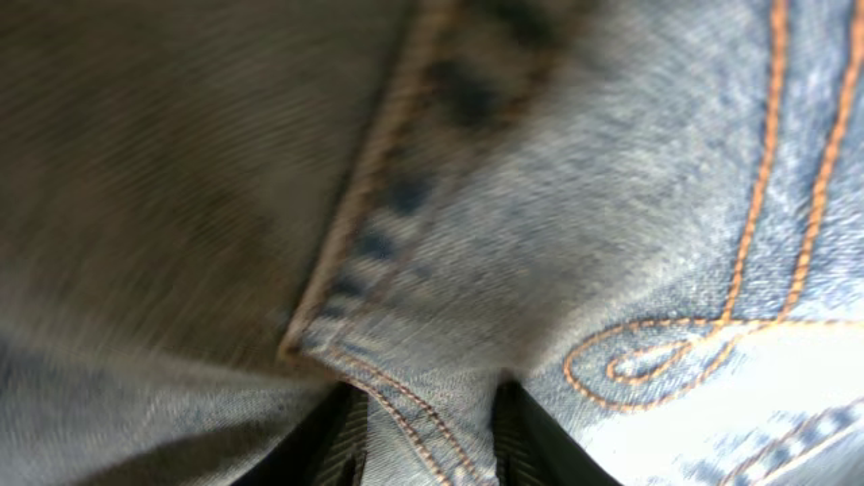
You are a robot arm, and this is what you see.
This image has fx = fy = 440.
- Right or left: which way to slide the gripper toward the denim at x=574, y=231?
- right
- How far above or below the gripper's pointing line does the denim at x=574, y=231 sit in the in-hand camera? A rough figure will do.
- up by 40 mm
